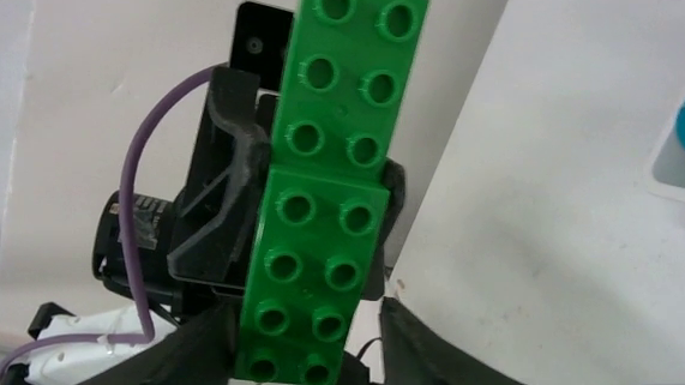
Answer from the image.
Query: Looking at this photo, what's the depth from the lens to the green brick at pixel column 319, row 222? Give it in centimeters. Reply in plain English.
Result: The camera sees the green brick at pixel column 319, row 222 at a depth of 12.4 centimeters.
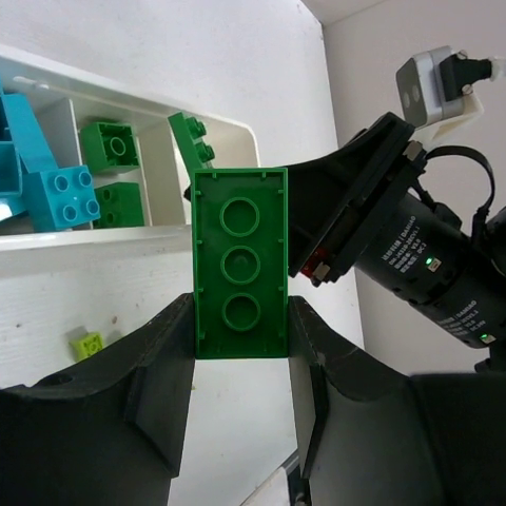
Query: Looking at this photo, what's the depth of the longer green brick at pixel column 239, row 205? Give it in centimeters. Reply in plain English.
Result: The camera sees the longer green brick at pixel column 239, row 205 at a depth of 13.8 centimeters.
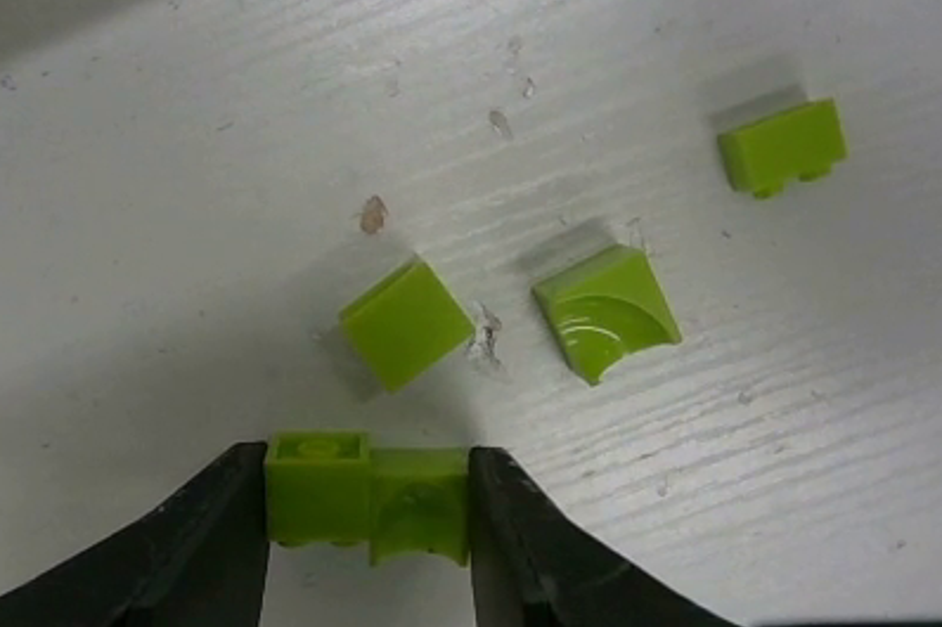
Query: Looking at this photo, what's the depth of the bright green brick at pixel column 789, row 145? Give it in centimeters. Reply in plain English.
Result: The camera sees the bright green brick at pixel column 789, row 145 at a depth of 14.2 centimeters.
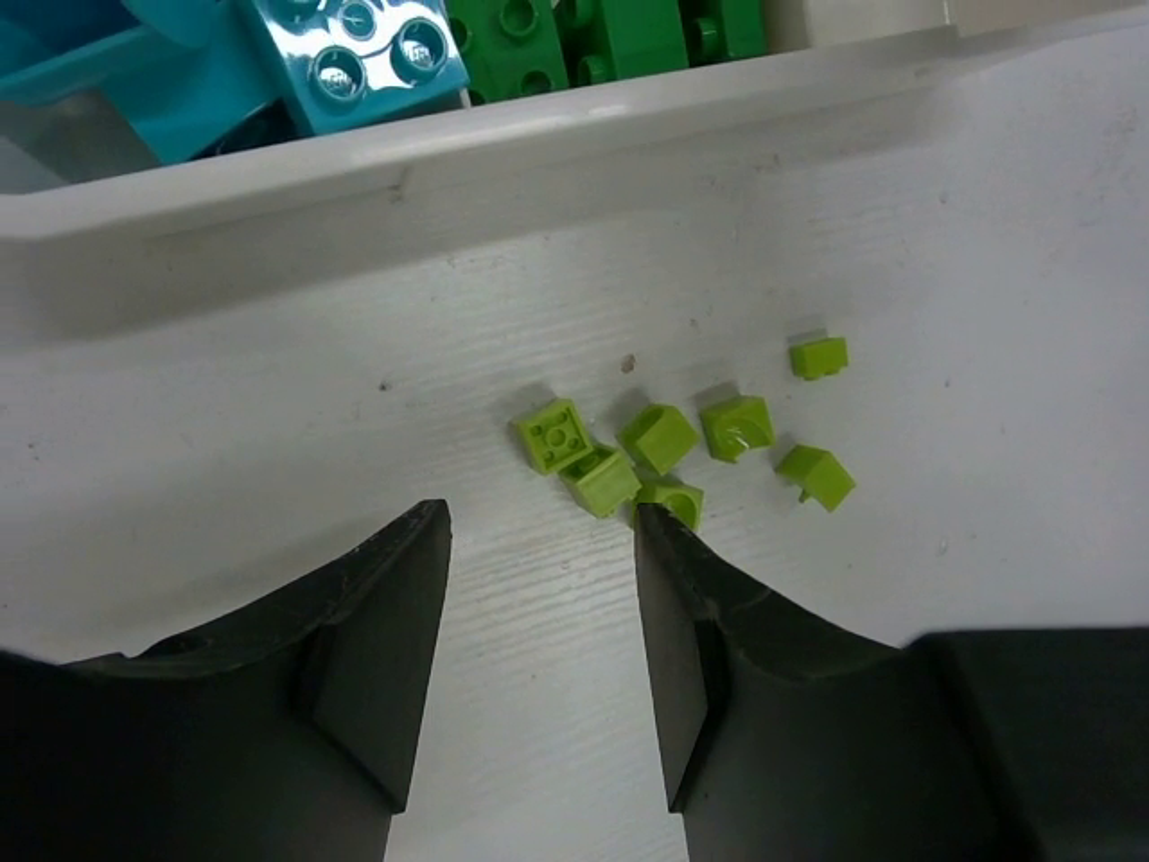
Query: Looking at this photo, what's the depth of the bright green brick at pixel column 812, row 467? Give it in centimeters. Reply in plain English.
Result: The camera sees the bright green brick at pixel column 812, row 467 at a depth of 21.8 centimeters.
